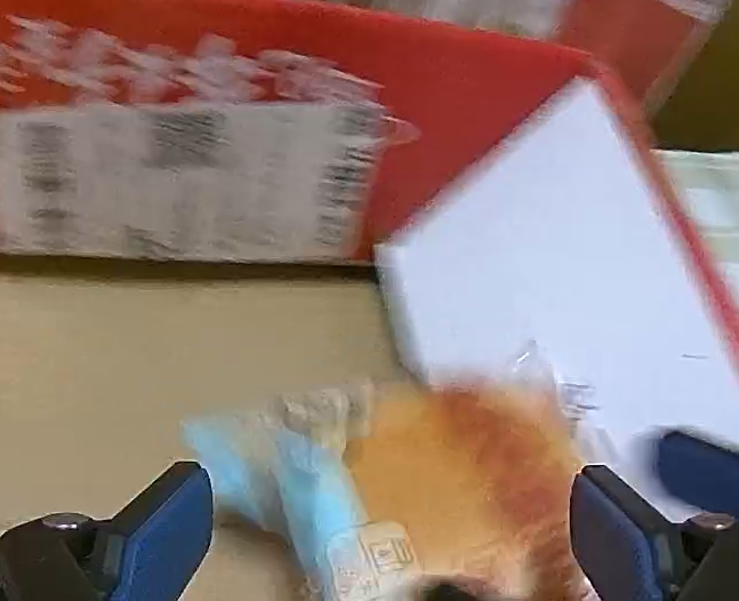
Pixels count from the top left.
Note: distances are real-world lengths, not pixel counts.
The segment joining point (721, 589) and point (296, 93) has a length of 20.2 cm.
Weighing point (721, 589) against point (653, 306) for camera distance, the nearer is point (721, 589).
Looking at point (245, 99) and point (274, 334), the one further back is point (274, 334).
Taking depth into account, point (175, 368) and point (274, 334) are 4.2 cm apart.
In this image, the depth of point (175, 368) is roughly 29.5 cm.
The actual distance between point (334, 79) and point (245, 99) is close to 2.7 cm.
